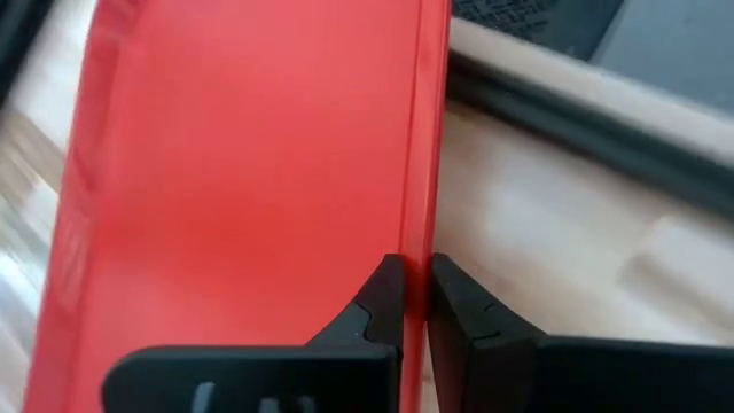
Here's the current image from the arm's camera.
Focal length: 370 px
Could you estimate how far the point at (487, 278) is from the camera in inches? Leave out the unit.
8

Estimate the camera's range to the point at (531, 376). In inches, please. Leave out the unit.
2

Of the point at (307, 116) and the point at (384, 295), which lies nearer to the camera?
point at (384, 295)

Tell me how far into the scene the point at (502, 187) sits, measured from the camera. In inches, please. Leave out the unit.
8

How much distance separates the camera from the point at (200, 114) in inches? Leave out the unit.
7

